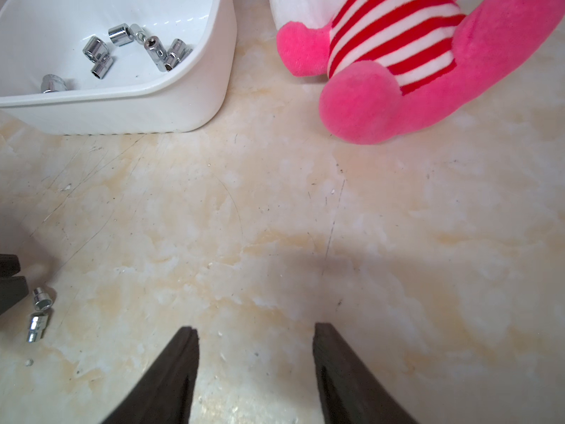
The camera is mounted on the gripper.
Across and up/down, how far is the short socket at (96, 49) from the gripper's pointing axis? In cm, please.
Left by 18cm; up by 12cm.
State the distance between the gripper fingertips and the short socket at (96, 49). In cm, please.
About 34cm.
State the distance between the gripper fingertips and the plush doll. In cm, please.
About 16cm.
